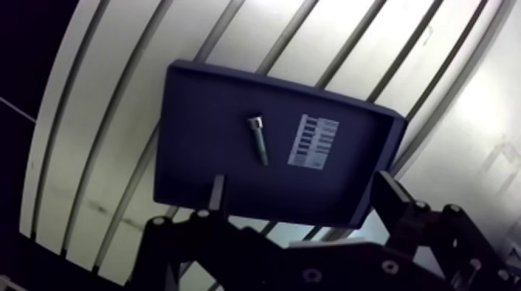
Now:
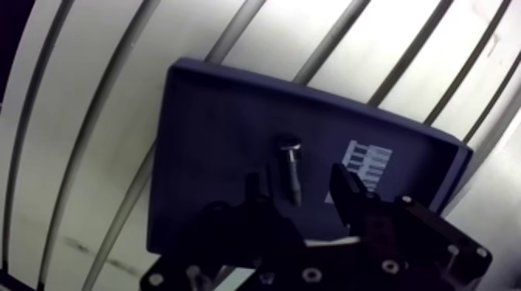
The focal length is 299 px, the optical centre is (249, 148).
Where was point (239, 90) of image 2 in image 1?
[217, 81]
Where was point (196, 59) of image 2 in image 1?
[187, 59]
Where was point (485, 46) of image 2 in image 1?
[420, 36]
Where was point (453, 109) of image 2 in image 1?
[393, 88]
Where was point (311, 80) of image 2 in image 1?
[270, 71]
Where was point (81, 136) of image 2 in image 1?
[104, 119]
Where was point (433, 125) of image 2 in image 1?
[376, 102]
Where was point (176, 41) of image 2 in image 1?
[173, 48]
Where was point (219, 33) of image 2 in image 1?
[202, 41]
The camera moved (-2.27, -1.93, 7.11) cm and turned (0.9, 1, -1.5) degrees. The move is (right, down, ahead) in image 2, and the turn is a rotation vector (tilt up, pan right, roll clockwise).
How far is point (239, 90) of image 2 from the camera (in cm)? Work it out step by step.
Same point in image 1: (217, 81)
Lens distortion: small
Corrected for the turn = (217, 81) rotated by (-0.9, -1, 1.5) degrees = (214, 85)
Shift in x = 214 − 239 = -25 px
Pixels from centre = 214 − 249 = -35 px
Depth = (focal length × move right − pixels from centre × move ahead) / shift = (299 × (-2.27) − (-35) × 7.11) / (-25) = (-678.73 − (-248.85)) / (-25) = -429.88 / (-25) = 17.2 cm
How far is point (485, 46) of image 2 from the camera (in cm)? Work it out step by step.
Same point in image 1: (420, 36)
Lens distortion: too large to triangulate
Estimated depth ≈ 16.8 cm
